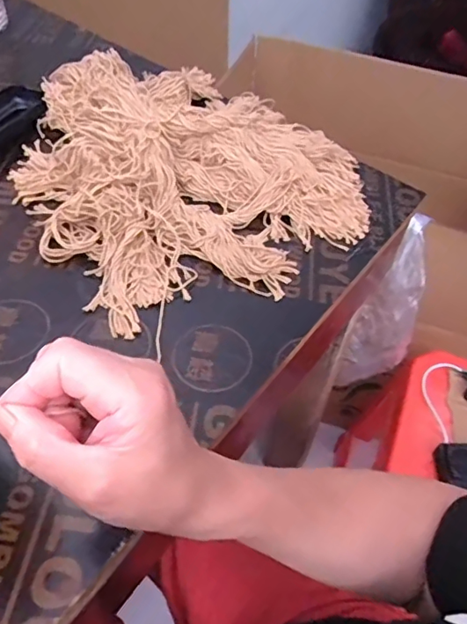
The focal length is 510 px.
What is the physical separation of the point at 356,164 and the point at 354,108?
63.8 centimetres

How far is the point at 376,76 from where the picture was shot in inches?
39.95

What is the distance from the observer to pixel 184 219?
1.607 feet

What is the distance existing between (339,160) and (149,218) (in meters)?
0.226

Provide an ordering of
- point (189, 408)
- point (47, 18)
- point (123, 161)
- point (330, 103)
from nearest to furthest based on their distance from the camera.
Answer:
point (189, 408) → point (123, 161) → point (47, 18) → point (330, 103)

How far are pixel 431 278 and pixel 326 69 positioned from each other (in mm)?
536

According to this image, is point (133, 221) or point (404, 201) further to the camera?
point (404, 201)

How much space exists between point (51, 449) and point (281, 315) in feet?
0.837

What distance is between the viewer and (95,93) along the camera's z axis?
548mm

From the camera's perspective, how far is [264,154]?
0.533m

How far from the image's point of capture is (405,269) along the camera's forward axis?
73.8cm

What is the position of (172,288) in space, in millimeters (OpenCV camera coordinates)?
(-53, -21, 453)

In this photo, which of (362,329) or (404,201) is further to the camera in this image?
(362,329)

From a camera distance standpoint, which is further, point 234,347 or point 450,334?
point 450,334

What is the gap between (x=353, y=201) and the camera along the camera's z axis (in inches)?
20.46

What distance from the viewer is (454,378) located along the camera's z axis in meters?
0.801

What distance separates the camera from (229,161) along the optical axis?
1.697ft

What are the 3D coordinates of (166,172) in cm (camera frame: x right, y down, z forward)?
(-6.6, -13.8, 50.6)

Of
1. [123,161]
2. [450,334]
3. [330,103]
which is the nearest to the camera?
[123,161]

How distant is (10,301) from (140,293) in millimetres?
106

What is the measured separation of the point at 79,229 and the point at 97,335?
121 millimetres

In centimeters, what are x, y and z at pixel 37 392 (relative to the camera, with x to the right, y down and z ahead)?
(-8.9, 3.6, 24.1)

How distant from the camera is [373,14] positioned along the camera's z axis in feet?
5.671
